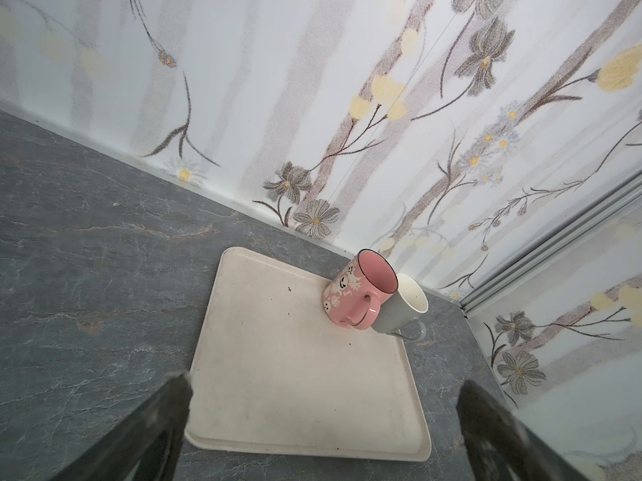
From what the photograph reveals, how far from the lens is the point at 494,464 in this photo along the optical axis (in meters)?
0.069

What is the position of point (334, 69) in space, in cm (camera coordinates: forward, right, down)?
(44.6, 2.4, -26.8)

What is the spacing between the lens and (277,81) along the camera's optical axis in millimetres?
448

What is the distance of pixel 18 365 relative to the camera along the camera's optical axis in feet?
0.813

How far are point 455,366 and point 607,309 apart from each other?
36.7cm

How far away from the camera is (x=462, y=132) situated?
53.6cm

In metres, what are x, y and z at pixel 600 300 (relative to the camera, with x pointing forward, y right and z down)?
(0.623, 0.654, 0.131)

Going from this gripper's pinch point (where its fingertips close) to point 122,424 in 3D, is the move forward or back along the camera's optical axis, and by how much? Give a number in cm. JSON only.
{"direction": "back", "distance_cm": 2.0}

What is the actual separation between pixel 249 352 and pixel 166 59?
1.415ft

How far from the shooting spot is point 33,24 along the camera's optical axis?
1.226 feet

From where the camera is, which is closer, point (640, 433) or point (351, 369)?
point (351, 369)

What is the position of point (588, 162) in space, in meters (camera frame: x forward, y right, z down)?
(0.601, 0.608, -0.167)

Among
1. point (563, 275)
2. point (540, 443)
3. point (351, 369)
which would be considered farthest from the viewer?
point (563, 275)

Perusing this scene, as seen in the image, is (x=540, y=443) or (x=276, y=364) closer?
(x=540, y=443)

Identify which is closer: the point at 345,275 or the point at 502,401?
the point at 345,275

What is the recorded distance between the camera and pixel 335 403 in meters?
0.390

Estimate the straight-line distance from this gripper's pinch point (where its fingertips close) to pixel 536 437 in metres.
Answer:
0.075

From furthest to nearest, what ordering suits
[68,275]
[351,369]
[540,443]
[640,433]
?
[640,433]
[351,369]
[68,275]
[540,443]

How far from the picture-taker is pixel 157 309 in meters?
0.342

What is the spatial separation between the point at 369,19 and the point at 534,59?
0.998 feet

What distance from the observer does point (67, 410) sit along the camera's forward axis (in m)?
0.247

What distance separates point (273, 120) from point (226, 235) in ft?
0.697

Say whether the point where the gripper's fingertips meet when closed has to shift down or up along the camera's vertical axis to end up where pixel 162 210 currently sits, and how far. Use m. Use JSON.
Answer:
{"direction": "up", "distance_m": 0.096}

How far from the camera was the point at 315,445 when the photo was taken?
1.115 feet

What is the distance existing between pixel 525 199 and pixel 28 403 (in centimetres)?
89.7

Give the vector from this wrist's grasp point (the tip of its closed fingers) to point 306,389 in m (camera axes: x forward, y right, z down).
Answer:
(0.285, -0.020, 0.146)

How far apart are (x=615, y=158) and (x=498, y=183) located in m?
0.256
